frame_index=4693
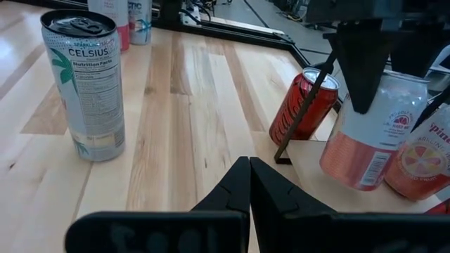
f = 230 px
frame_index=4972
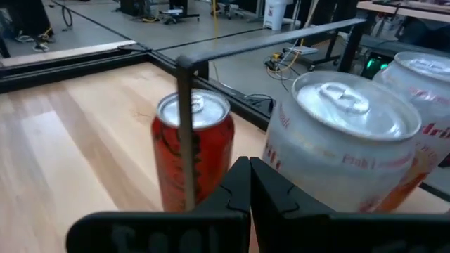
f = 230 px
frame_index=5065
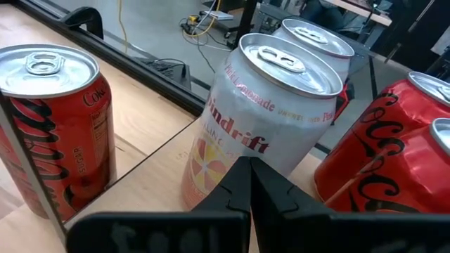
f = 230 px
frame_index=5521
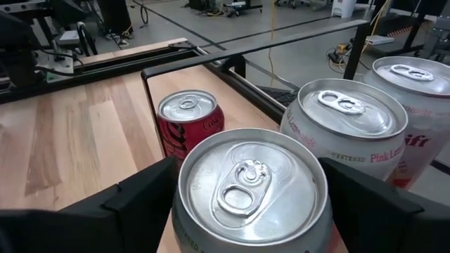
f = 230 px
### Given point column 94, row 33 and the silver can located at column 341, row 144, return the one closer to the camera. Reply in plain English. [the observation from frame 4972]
The silver can located at column 341, row 144, it seems.

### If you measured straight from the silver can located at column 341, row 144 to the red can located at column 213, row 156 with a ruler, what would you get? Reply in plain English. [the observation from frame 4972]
It comes to 9.3cm.

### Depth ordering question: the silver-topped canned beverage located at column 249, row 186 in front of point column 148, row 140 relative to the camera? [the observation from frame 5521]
yes

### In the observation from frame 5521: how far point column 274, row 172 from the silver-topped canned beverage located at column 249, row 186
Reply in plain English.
Somewhere around 1.2cm.

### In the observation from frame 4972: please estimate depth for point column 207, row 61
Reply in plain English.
That's 10.0cm.

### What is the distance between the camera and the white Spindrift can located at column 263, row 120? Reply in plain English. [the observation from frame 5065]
I'd estimate 10.0cm.

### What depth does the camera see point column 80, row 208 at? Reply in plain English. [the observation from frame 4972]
23.1cm or so.

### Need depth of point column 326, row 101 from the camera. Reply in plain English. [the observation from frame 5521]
12.7cm from the camera.

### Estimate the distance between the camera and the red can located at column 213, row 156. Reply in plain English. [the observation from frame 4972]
Roughly 16.4cm.

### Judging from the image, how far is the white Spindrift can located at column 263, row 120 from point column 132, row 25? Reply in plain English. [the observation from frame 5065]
About 274.3cm.

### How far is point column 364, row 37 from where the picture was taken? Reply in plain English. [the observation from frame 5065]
About 245.6cm from the camera.

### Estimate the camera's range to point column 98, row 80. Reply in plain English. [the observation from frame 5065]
I'd estimate 13.7cm.

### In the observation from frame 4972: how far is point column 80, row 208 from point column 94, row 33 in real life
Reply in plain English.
Somewhere around 370.3cm.

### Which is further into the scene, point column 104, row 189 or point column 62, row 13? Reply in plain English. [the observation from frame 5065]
I'd go with point column 62, row 13.

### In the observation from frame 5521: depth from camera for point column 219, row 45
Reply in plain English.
Somewhere near 308.9cm.

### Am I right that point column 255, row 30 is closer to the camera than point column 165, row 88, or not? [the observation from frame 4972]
no

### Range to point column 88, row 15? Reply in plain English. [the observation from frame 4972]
Roughly 401.8cm from the viewpoint.

